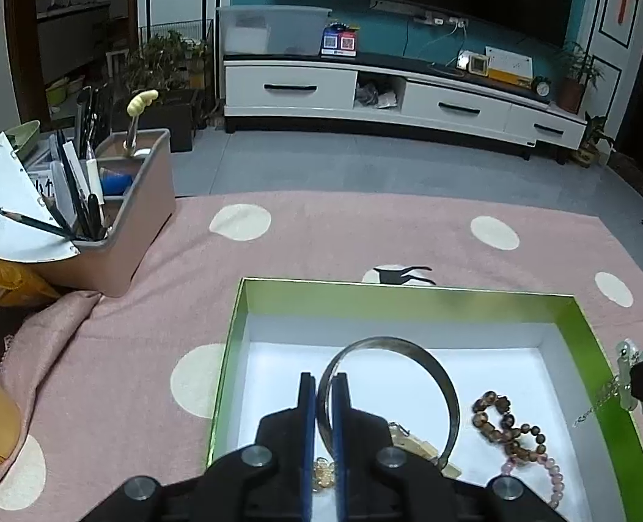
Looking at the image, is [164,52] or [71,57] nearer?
[164,52]

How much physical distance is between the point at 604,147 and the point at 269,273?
9.602ft

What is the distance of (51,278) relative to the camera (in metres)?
0.299

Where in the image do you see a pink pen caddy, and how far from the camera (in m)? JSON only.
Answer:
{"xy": [120, 218], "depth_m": 0.302}

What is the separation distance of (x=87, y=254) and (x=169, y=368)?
0.408ft

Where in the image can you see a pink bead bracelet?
(544,469)

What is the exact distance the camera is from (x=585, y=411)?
0.749 ft

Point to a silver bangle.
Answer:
(419, 359)

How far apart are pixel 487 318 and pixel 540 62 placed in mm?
2288

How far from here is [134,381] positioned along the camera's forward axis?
0.258 m

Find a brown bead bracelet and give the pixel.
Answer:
(505, 426)

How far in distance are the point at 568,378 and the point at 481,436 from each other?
9.8 centimetres

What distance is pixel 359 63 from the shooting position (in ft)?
5.081

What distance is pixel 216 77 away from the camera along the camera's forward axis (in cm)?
165.5

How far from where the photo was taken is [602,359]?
222 mm

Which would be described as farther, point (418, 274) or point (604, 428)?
point (418, 274)

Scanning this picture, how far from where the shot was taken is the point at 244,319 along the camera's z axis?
25.8cm

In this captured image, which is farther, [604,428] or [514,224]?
[514,224]

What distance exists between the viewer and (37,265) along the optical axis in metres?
0.280

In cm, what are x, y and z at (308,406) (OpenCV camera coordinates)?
(-0.4, 4.1, 10.0)

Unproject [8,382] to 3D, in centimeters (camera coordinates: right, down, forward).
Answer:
(-26.5, 9.7, 22.2)
